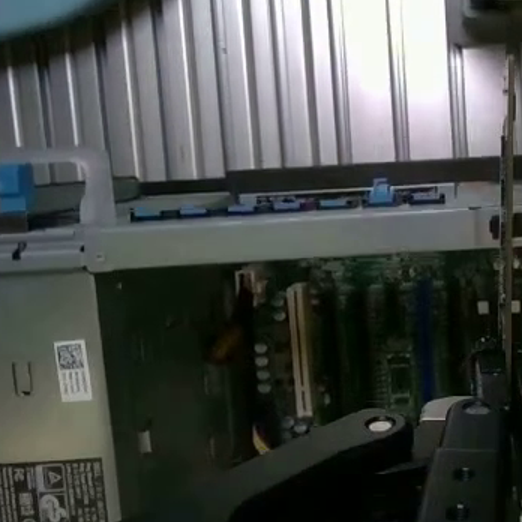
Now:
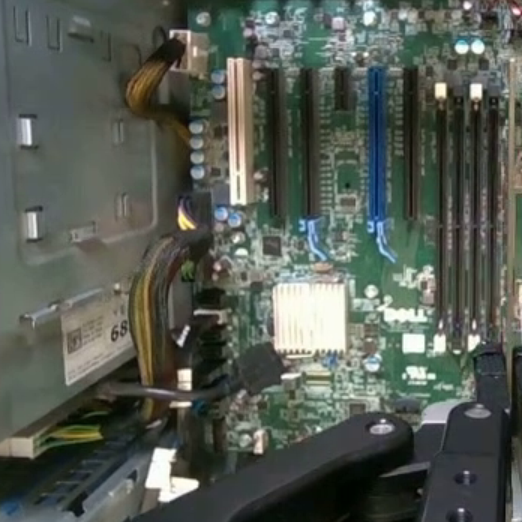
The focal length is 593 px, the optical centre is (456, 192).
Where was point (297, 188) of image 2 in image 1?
[356, 392]
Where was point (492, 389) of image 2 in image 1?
on the gripper
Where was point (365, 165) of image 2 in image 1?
[415, 367]
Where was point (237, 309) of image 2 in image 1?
hidden
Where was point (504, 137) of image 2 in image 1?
out of view
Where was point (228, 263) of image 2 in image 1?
hidden
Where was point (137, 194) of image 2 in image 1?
[219, 429]
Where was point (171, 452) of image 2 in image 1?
out of view
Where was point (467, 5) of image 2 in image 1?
hidden
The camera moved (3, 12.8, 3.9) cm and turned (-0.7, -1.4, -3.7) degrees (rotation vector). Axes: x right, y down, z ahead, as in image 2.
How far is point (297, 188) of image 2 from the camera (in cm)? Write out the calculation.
In image 1: (356, 392)
Lens distortion: small
Without the rotation = (356, 392) rotated by (0.7, 1.4, 3.7) degrees = (359, 377)
Parallax in y = 377 - 188 = 189 px
Pixels from centre = 377 - 192 = 185 px
Depth = (focal length * move down - pixels from centre * move ahead) / parallax = (593 * 12.8 - 185 * 3.9) / 189 = (7590.4 - 721.5) / 189 = 6868.9 / 189 = 36.3 cm
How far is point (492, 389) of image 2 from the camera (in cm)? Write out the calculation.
In image 1: it moves with the camera, so can't triangulate
Depth ≈ 12.3 cm
